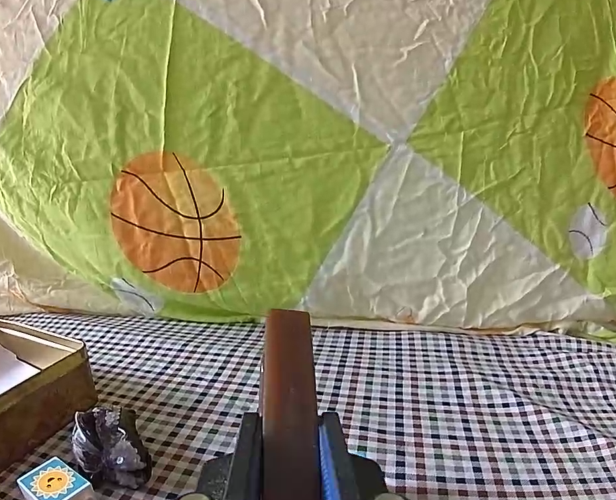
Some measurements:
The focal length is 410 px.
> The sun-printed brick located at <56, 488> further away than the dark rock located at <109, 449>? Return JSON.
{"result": false}
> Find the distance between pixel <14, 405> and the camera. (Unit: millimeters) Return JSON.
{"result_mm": 210}
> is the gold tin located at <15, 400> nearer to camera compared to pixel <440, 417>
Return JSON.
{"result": true}
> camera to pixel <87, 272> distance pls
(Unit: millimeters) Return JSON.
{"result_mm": 459}
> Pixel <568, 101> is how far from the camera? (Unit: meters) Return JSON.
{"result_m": 0.386}
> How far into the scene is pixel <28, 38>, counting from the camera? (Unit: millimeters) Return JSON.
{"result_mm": 385}
